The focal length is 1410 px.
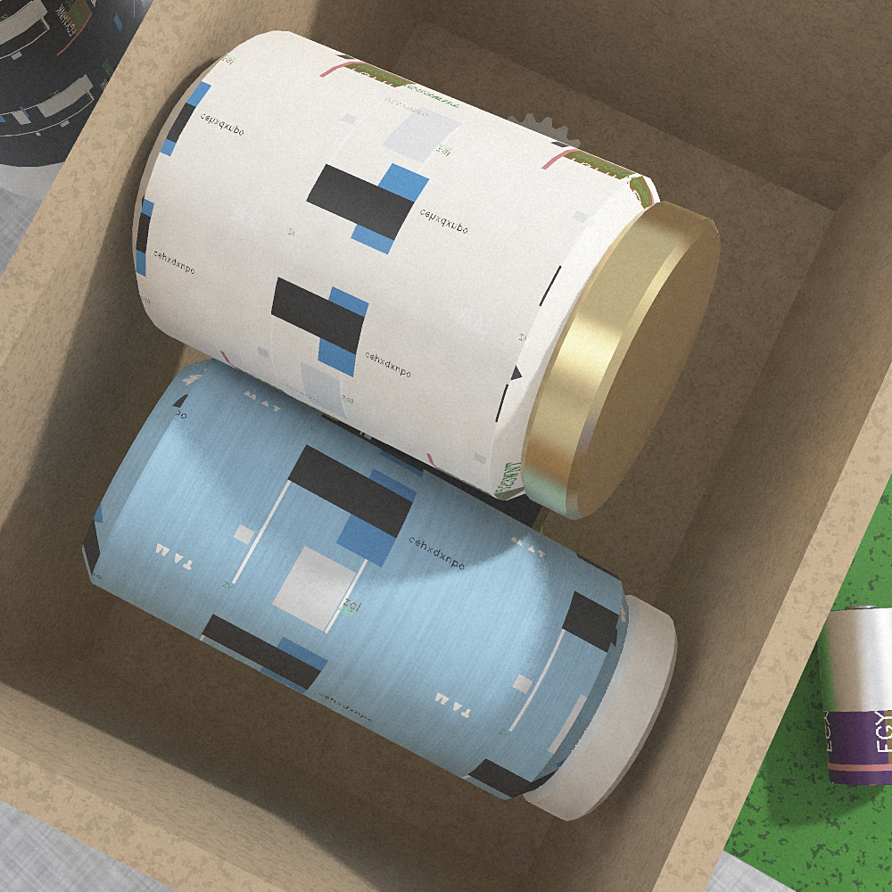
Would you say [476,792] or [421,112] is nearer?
[421,112]

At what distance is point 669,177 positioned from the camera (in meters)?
0.55

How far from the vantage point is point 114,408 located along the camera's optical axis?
41.4cm

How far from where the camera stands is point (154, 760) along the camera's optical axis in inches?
15.09

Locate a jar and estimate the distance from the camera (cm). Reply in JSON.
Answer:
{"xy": [421, 269], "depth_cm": 31.2}

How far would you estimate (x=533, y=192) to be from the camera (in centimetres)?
31.4

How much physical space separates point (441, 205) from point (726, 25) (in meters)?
0.19

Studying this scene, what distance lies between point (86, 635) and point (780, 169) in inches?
12.22

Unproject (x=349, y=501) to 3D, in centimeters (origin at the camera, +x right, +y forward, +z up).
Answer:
(-2.4, 35.4, -1.4)

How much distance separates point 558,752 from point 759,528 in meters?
0.08

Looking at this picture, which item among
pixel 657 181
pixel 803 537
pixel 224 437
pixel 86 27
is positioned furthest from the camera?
pixel 657 181

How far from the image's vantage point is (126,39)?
1.584ft

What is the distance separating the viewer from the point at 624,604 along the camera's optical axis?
37.5 cm

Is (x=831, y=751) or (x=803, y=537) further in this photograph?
(x=831, y=751)

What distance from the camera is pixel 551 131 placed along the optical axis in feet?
1.78

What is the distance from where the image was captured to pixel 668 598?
492 millimetres

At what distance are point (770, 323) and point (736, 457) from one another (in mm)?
74

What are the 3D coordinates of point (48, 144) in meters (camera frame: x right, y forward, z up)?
(-0.139, 0.495, 0.105)
